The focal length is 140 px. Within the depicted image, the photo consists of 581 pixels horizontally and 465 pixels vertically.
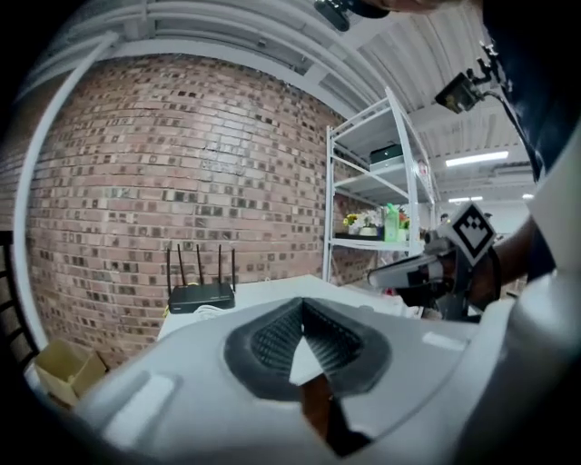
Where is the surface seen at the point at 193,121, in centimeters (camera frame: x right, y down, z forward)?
(-55.5, -60.6, 52.7)

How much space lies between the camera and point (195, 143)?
1.814 ft

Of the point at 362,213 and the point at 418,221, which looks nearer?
the point at 418,221

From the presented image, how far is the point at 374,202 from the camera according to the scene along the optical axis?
1.333 metres

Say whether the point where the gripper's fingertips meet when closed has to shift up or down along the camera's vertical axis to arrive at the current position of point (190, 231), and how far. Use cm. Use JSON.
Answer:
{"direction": "up", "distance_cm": 5.3}

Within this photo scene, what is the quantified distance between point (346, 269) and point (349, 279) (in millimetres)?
116

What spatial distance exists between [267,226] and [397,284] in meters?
0.703

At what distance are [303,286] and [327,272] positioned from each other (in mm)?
288

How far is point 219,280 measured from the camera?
1.903 feet

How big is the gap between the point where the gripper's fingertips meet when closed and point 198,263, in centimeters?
62.1

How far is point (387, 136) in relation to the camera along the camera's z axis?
31.12 inches

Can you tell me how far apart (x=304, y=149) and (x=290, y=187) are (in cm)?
33.4

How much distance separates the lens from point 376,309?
1.514 ft

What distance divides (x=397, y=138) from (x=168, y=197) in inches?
59.20

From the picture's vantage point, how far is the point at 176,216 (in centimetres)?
53.4

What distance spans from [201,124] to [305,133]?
71.6 centimetres

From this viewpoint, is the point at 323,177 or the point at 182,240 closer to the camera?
the point at 182,240

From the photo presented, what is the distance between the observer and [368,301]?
53.2 cm

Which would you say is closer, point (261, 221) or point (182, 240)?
point (182, 240)

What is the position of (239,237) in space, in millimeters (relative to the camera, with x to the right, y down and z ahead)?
(-295, 35, 699)

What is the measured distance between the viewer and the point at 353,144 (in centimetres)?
100.0

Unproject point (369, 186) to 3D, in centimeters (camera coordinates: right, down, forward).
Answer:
(55.5, -32.7, 90.5)

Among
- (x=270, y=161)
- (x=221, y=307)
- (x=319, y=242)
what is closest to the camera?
(x=221, y=307)

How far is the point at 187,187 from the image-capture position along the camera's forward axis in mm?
555

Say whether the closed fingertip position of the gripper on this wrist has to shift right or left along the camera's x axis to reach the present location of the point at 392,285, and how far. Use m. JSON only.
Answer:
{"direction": "right", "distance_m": 0.123}

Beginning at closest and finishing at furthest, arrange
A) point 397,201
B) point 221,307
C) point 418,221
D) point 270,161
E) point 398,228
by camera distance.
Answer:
point 221,307 < point 418,221 < point 398,228 < point 270,161 < point 397,201

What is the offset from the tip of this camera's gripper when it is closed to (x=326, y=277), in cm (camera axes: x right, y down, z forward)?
(22.2, 28.2, 83.1)
